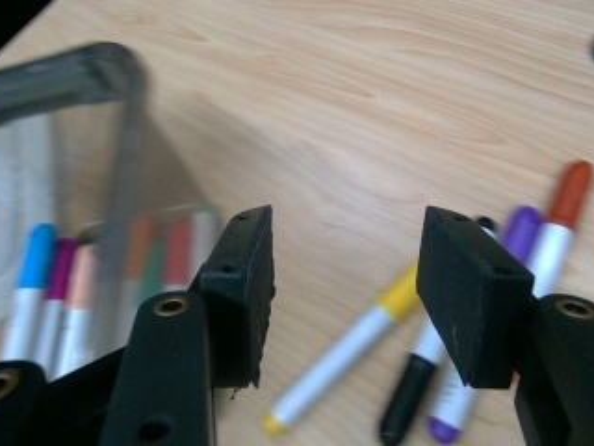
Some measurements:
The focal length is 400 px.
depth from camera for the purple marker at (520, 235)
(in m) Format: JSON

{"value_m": 0.218}

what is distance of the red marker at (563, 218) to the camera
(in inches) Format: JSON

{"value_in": 8.5}

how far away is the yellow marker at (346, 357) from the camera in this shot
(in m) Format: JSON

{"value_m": 0.217}

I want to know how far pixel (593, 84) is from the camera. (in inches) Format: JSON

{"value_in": 10.3}

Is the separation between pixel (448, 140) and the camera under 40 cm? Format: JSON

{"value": true}

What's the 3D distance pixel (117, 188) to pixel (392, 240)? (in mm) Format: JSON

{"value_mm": 162}

